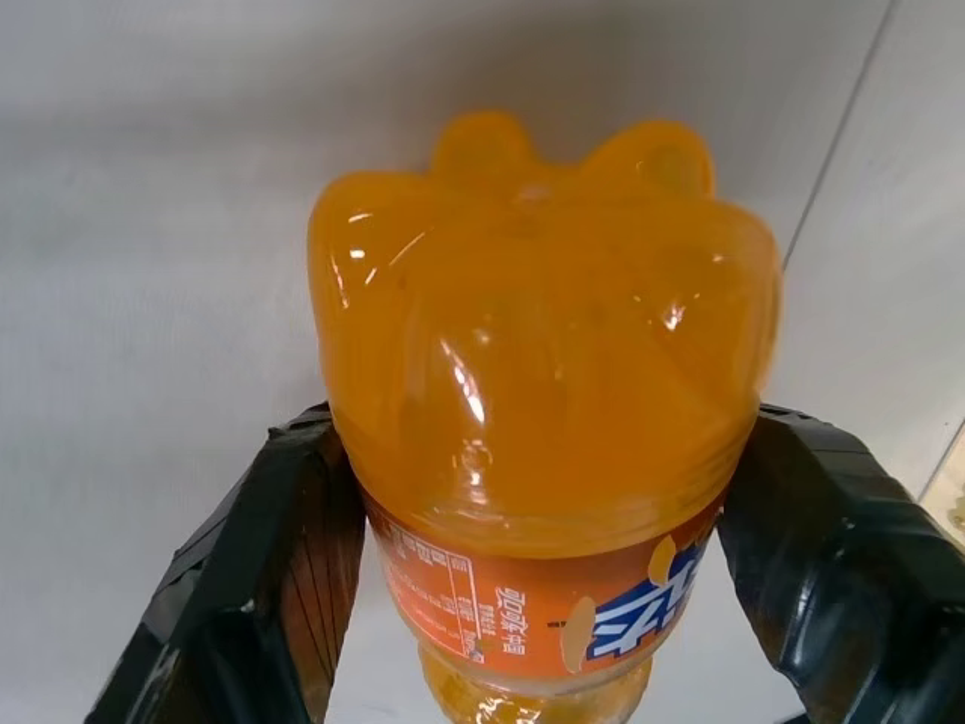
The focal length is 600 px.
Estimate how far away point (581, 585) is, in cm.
6.9
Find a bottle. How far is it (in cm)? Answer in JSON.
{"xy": [548, 335], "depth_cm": 6.0}
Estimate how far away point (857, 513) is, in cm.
6.1
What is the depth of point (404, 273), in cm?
6.4
